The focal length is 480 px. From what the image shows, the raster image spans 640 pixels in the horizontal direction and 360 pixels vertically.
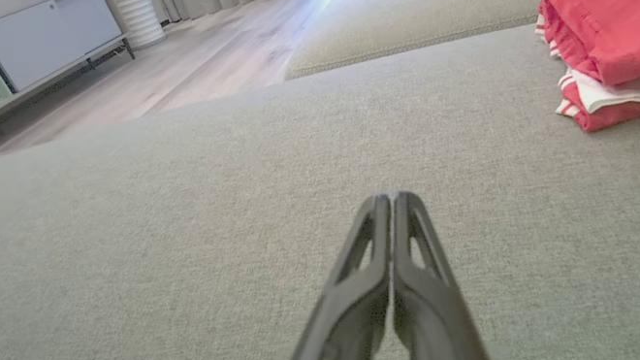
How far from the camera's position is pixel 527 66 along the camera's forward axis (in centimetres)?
34.0

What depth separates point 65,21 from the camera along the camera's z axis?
269.5 centimetres

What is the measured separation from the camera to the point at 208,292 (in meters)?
0.25

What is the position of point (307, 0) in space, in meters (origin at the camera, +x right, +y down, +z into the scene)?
(-0.077, -1.191, 3.177)

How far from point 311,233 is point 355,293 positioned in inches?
7.07

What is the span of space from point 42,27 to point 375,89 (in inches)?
105.33

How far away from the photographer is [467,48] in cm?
41.8

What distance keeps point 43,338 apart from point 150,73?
2611 mm

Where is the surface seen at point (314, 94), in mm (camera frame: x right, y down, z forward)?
(-4, -76, 429)

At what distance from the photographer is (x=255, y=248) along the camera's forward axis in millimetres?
265

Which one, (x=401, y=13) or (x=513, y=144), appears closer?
(x=513, y=144)

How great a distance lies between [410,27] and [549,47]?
34.1cm

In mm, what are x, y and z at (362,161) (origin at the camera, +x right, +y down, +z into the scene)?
(27, -12, 297)

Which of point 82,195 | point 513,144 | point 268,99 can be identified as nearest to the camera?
point 513,144

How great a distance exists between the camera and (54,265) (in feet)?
1.06

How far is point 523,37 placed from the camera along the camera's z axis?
40.4 cm

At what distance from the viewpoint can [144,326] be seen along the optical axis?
0.25 m

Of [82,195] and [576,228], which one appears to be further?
[82,195]

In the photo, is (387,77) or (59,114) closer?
(387,77)

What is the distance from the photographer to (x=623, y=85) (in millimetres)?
241

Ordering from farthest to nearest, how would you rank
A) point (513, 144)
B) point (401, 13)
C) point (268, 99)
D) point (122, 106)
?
point (122, 106)
point (401, 13)
point (268, 99)
point (513, 144)

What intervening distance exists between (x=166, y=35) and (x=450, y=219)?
370.9 centimetres

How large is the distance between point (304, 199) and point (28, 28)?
2.70 m
